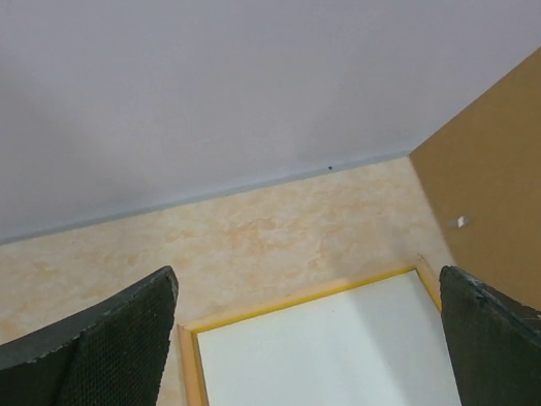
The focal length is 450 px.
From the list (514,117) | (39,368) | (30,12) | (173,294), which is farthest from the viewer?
(30,12)

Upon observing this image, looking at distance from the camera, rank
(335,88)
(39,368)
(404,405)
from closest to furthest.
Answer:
(39,368), (404,405), (335,88)

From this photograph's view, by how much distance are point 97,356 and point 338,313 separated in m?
0.493

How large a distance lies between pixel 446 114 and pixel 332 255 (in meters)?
0.342

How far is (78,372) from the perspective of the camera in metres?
0.086

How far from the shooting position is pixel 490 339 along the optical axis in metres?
0.101

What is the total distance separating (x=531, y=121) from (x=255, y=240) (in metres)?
0.416

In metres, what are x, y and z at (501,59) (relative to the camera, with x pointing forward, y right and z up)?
(0.708, 0.380, 0.236)

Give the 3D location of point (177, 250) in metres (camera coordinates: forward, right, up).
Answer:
(0.672, -0.136, -0.071)

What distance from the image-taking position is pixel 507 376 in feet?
0.303

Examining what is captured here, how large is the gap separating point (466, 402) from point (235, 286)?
50.9 centimetres

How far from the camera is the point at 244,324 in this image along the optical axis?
563mm

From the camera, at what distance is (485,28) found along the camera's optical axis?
2.180 ft

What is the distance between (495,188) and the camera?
36.9cm

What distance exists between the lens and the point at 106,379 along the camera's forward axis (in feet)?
0.322

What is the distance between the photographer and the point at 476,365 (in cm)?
10.9

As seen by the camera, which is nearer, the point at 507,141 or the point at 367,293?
the point at 507,141

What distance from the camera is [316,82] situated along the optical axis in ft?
2.199

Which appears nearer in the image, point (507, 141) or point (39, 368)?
point (39, 368)

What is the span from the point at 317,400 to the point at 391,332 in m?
0.124

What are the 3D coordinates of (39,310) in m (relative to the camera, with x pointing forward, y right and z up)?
(0.621, -0.309, -0.145)
